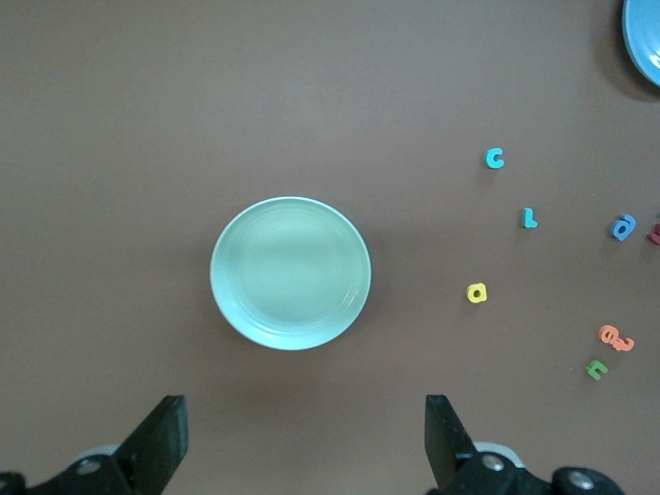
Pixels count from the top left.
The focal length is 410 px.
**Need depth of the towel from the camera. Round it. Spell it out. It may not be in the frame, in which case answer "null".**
null

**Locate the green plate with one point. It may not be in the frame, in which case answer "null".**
290,272

